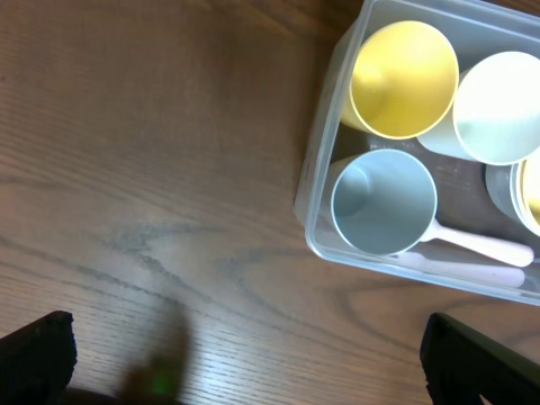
> Please estimate how far the container at (486, 29) lies ahead of the gripper tips along its pointing axis. (Unit: centimetres)
20.3 centimeters.
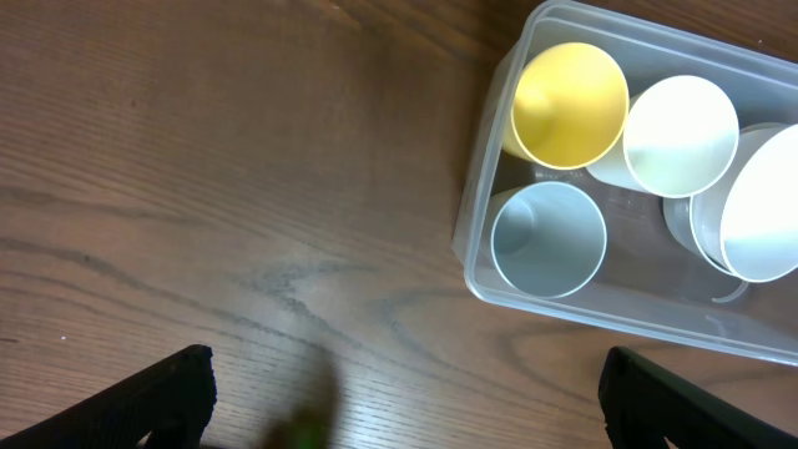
> Please estimate how far the container at (657, 294) lies ahead of the gripper tips along its pointing axis. (Unit: centimetres)
22.9 centimeters.
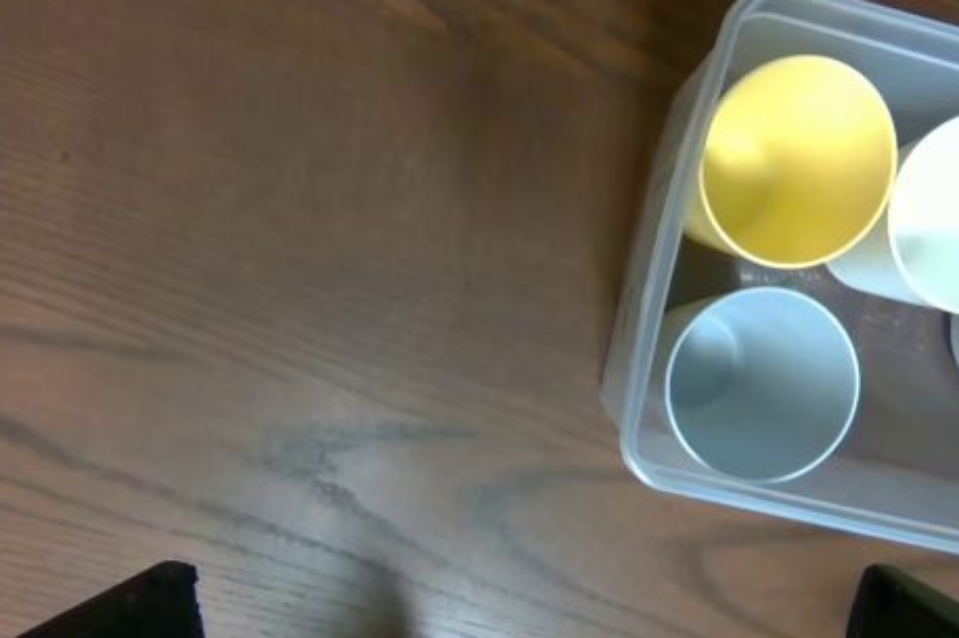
> Please estimate how far the yellow cup at (796, 174) lies ahead of the gripper tips along its pointing axis. (Unit: centimetres)
23.8 centimeters.
